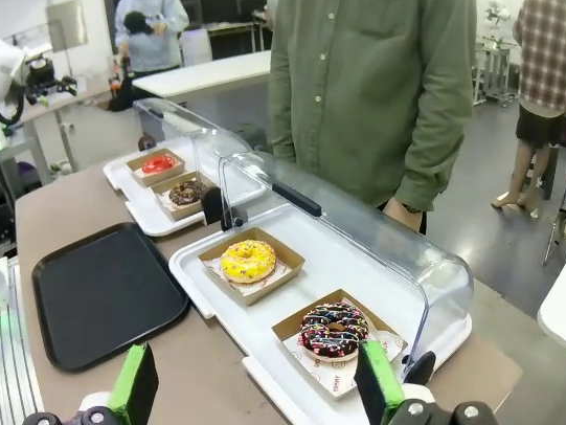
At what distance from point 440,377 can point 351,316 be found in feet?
0.49

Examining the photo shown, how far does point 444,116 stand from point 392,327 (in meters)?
0.35

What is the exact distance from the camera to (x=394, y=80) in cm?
60.2

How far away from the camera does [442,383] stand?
1.416ft

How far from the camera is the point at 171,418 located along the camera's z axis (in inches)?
17.97

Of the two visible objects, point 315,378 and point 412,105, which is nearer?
point 315,378

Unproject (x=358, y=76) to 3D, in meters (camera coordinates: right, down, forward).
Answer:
(0.128, -0.232, 0.617)

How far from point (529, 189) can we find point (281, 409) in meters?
2.23

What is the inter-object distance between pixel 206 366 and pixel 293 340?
13.4cm

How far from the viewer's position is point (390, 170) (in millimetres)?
713

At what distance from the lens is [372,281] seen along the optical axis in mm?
594

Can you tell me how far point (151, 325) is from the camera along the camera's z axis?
0.58 m

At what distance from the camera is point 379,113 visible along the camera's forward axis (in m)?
0.65

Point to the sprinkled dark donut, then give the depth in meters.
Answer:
[334, 332], 0.489 meters

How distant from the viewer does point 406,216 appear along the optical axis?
684mm

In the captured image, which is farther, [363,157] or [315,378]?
[363,157]

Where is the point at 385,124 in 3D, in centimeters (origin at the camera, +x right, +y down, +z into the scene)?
(18.3, -15.9, 65.4)
